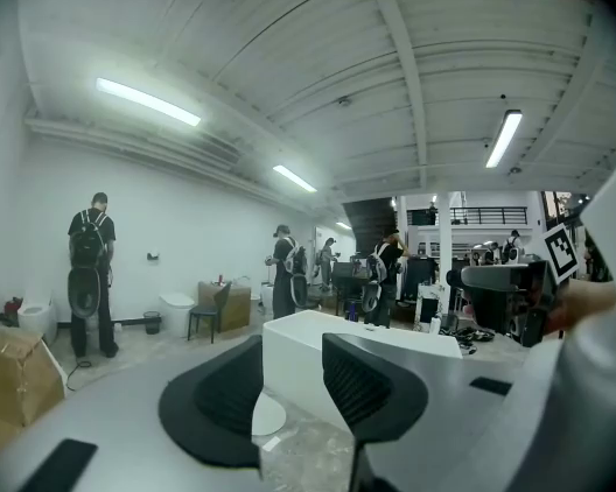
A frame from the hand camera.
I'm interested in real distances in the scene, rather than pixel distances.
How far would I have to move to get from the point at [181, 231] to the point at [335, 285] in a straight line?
about 3.24 m

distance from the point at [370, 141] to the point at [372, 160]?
about 0.53 m

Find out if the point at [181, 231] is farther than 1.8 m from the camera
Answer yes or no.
yes

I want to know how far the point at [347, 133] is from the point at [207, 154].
about 2.02 m

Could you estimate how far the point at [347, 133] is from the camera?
about 2.19 m

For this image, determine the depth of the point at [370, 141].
about 2.31 m

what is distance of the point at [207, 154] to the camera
about 2.15 m

